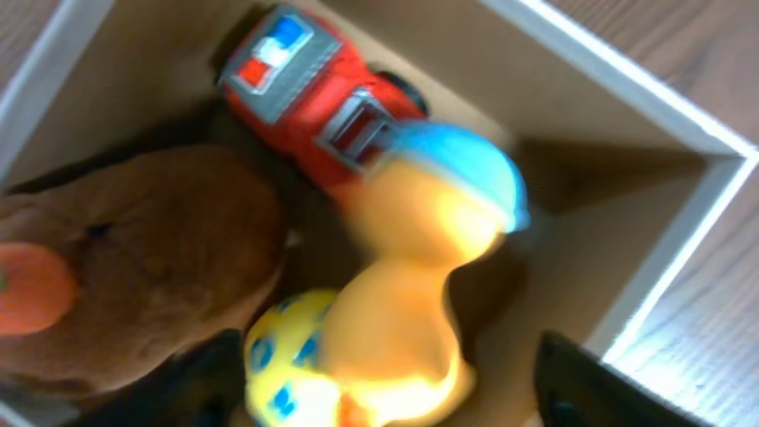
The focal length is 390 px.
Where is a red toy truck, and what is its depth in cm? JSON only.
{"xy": [320, 106], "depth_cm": 15.0}
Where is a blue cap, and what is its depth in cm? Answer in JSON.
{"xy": [448, 148], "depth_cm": 12.0}
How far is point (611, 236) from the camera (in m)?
0.15
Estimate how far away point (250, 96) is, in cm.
15.4
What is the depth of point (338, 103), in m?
0.15
